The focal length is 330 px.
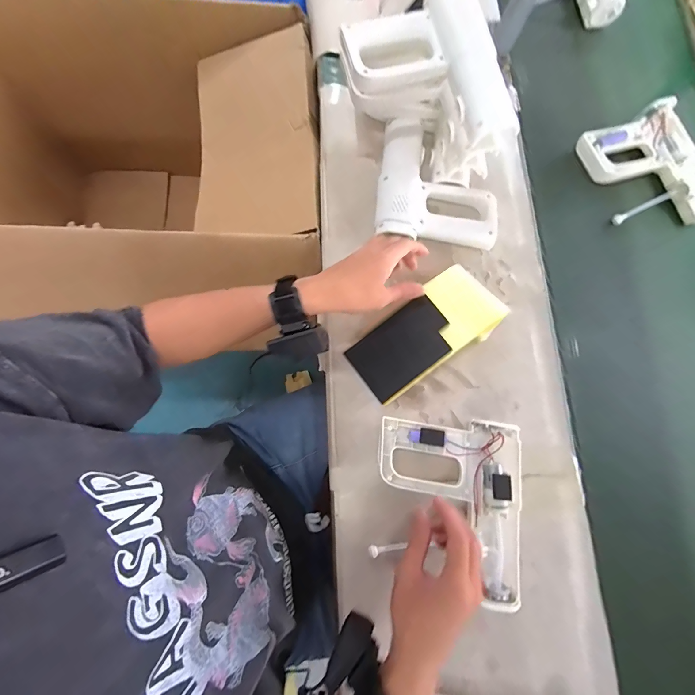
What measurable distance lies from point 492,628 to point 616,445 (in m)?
0.318

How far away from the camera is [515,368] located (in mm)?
482

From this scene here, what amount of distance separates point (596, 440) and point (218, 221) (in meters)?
0.720

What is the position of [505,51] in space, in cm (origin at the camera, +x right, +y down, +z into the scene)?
(28.4, -53.0, 58.9)

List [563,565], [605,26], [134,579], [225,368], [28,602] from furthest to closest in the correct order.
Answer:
[225,368], [605,26], [563,565], [134,579], [28,602]

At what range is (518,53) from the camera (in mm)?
661

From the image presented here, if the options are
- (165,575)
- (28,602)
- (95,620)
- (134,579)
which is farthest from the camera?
(165,575)

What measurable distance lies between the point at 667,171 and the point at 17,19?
1.143m

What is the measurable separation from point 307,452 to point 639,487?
500 millimetres

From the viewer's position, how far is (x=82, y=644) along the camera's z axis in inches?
7.17

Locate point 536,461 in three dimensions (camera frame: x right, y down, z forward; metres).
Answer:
(0.262, 0.158, 0.455)

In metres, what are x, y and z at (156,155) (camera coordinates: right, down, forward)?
(-0.509, -0.511, 0.873)

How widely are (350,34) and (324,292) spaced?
1.132 feet

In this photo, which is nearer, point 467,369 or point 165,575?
point 165,575

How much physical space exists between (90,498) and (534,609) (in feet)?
1.670

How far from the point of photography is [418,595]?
0.308 metres

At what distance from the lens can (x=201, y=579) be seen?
0.287 m

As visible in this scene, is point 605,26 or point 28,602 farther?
point 605,26

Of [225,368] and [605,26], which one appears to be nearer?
[605,26]

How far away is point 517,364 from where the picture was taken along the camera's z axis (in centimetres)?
48.3

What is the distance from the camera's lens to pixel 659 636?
0.734 metres

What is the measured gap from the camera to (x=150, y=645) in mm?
214

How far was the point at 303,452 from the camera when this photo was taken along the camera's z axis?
59.7 cm
